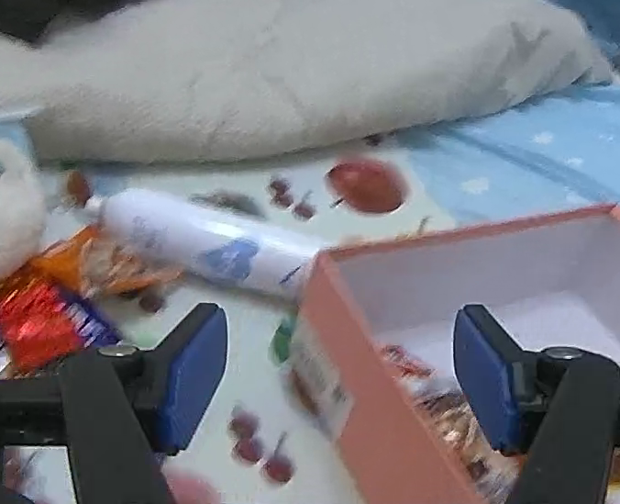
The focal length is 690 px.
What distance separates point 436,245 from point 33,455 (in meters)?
0.344

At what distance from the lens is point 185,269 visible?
57.7 cm

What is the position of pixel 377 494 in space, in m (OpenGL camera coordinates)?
(0.045, -0.169, -0.454)

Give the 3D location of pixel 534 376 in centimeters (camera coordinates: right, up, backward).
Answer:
(3.7, -2.1, -10.9)

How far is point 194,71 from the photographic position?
69.8cm

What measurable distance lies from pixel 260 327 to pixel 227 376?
0.061m

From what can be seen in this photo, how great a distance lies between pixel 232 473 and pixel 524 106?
0.726 m

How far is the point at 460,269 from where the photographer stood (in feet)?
1.900

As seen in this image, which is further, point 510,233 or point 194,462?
point 510,233

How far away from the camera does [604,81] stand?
1.092 meters

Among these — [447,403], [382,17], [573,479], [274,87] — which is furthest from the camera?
[382,17]

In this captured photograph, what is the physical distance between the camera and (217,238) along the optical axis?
56.6cm

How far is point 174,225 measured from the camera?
56.4 cm

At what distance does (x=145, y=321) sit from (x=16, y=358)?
114 millimetres

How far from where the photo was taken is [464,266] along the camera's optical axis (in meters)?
0.578

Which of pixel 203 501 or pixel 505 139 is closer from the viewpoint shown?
pixel 203 501

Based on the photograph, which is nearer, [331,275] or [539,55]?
[331,275]

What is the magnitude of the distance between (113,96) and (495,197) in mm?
445

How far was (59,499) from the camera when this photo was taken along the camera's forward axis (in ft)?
1.369

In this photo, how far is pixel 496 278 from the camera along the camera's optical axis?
24.29 inches

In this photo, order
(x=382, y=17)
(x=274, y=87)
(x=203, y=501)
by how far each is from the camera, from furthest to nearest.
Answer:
(x=382, y=17) → (x=274, y=87) → (x=203, y=501)

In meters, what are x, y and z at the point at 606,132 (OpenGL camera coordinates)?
(0.460, 0.176, -0.985)

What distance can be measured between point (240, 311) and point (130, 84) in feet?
0.821
